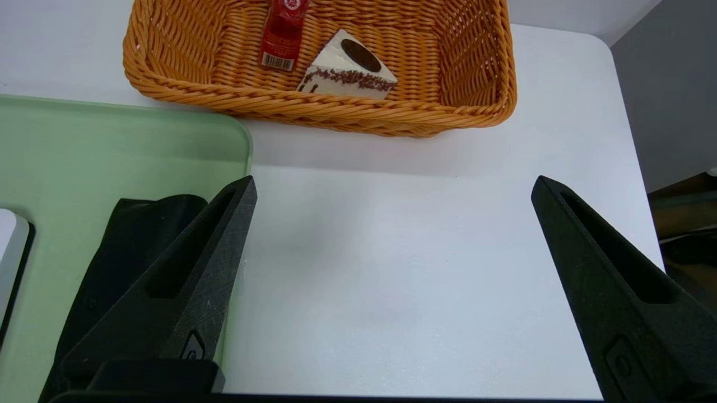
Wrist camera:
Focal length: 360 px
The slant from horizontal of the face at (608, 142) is 0 deg.
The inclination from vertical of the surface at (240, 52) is 88 deg.
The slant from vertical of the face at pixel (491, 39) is 12 deg.
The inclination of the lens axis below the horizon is 69 deg.
